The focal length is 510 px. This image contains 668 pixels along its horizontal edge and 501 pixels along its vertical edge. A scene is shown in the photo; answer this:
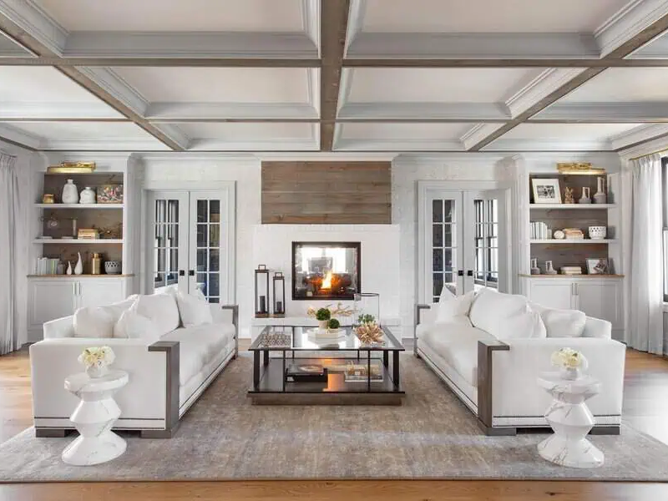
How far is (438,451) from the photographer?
10.2 ft

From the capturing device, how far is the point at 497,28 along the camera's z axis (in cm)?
318

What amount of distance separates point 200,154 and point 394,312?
3.43 m

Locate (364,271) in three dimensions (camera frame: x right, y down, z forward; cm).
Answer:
(42, 29, 701)

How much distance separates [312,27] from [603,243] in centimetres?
573

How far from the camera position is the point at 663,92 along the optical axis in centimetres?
452

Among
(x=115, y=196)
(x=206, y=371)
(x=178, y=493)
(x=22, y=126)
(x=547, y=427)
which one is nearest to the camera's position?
(x=178, y=493)

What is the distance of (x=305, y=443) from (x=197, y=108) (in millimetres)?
3294

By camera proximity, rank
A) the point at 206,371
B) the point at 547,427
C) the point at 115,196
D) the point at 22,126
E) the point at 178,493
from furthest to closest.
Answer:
the point at 115,196 > the point at 22,126 > the point at 206,371 > the point at 547,427 > the point at 178,493

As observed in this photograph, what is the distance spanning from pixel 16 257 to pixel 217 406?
404 centimetres

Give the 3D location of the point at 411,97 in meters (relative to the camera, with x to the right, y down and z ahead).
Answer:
(0.71, -1.42, 4.69)

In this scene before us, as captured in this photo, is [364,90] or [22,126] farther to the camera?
[22,126]

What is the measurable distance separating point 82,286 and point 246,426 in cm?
436

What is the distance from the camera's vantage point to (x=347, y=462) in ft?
9.66

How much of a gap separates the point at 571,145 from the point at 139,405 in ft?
19.5

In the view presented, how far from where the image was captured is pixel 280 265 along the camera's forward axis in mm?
7018

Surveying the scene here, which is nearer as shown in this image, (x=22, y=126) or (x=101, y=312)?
(x=101, y=312)

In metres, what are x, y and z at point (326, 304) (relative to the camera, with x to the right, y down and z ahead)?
(-0.11, 0.75, 7.01)

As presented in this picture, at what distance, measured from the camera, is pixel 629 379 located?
4895 mm

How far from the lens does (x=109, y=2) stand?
284cm

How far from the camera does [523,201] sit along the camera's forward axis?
22.7 ft

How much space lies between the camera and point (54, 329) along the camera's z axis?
357 centimetres

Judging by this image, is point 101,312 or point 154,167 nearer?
point 101,312
